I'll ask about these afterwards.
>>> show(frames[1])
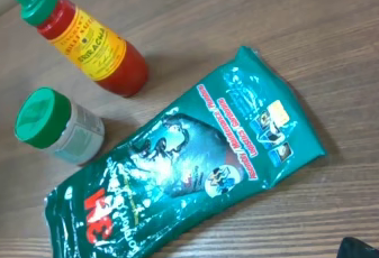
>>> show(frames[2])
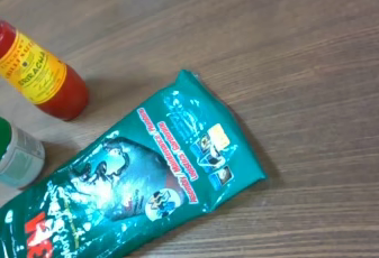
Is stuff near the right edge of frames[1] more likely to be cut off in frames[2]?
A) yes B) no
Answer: B
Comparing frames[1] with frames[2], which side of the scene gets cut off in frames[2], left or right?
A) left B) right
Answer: A
